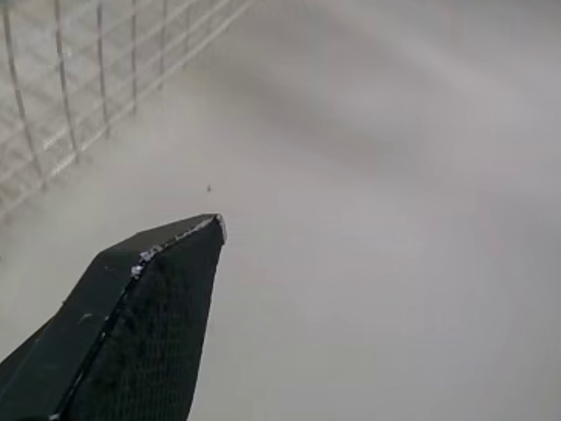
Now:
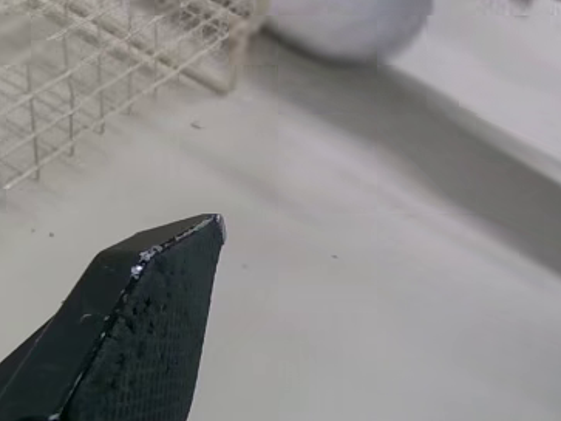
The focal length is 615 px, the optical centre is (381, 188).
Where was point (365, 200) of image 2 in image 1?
[410, 29]
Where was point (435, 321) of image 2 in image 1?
[465, 122]
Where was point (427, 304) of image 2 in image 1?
[459, 110]
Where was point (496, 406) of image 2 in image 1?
[512, 185]
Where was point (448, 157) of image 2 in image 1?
out of view
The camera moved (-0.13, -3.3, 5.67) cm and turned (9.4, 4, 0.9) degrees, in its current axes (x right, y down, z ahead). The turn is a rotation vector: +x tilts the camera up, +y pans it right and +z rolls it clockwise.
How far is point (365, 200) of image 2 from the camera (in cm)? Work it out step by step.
In image 1: (410, 29)
Lens distortion: small
Without the rotation = (410, 29) rotated by (-9.4, -4, -0.9) degrees = (365, 133)
Shift in y = 133 - 200 = -67 px
Pixels from centre = 133 - 188 = -55 px
Depth = (focal length * move down - pixels from centre * move ahead) / shift = (615 * (-3.3) - (-55) * 5.67) / (-67) = (-2029.5 - (-311.85)) / (-67) = -1717.65 / (-67) = 25.6 cm
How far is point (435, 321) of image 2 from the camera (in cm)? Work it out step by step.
In image 1: (465, 122)
Lens distortion: small
Without the rotation = (465, 122) rotated by (-9.4, -4, -0.9) degrees = (421, 222)
Shift in y = 222 - 321 = -99 px
Pixels from centre = 222 - 188 = 34 px
Depth = (focal length * move down - pixels from centre * move ahead) / shift = (615 * (-3.3) - 34 * 5.67) / (-99) = (-2029.5 - 192.78) / (-99) = -2222.28 / (-99) = 22.4 cm
